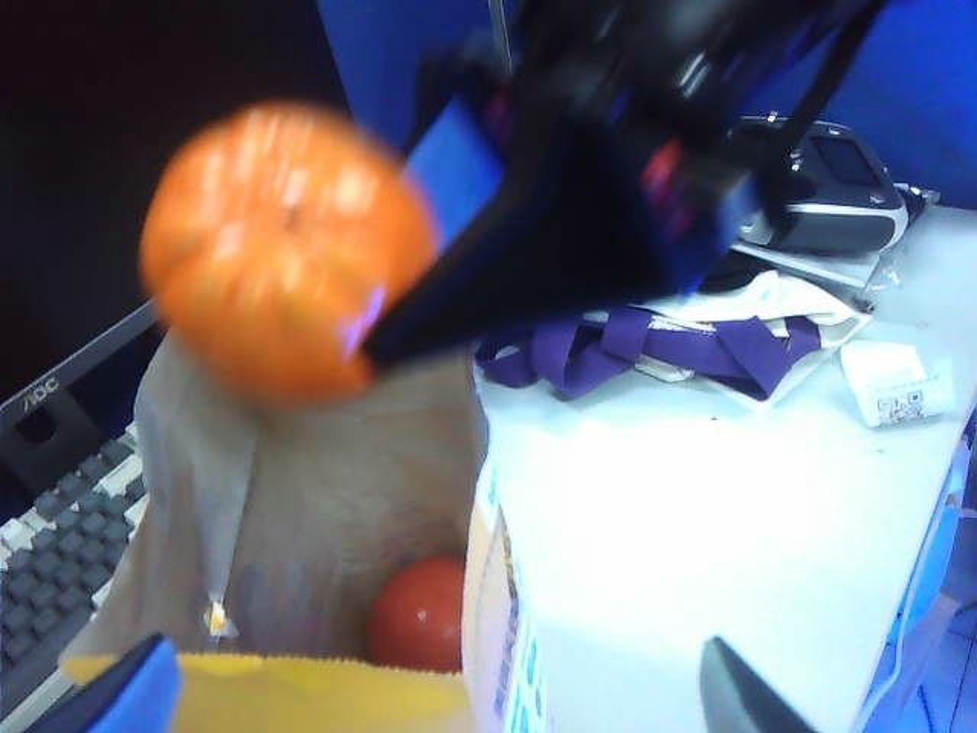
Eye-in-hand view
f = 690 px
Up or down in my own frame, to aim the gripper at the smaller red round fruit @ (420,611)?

down

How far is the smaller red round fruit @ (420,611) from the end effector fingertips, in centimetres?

28.3

